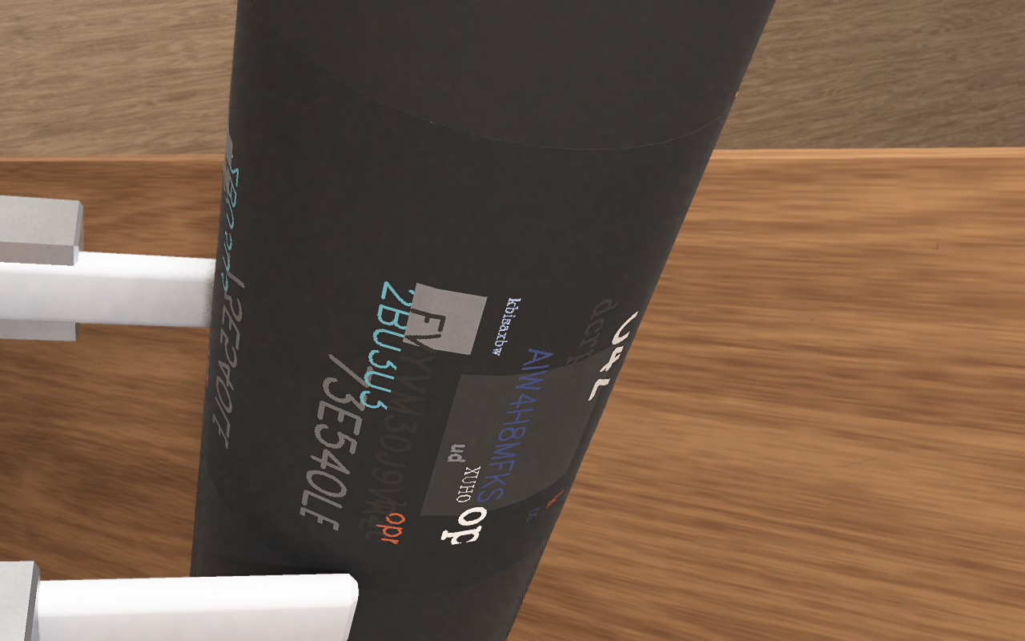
What is the distance between the camera and the spot at <367, 431>? -> 210 mm
The spot at <882, 616> or the spot at <497, 558>: which one is farther away from the camera? -> The spot at <882, 616>
In the actual world, the spot at <552, 484> is how far from the spot at <882, 616>? -> 303 mm
Calculate the distance from the spot at <497, 558> to the spot at <222, 624>. -> 58 mm
